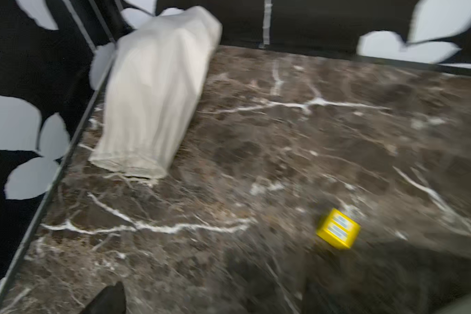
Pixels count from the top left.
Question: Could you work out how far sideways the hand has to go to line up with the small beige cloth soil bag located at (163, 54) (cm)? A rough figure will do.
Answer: left: 6

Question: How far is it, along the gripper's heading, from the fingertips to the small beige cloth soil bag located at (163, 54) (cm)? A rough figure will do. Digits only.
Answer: 26

